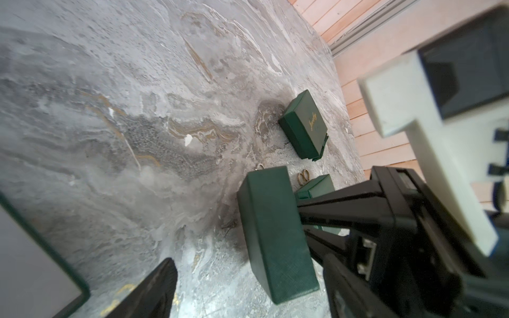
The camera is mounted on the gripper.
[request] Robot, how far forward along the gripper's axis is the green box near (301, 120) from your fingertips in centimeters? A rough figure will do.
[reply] 21 cm.
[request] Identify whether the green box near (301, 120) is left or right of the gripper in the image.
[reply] Right.
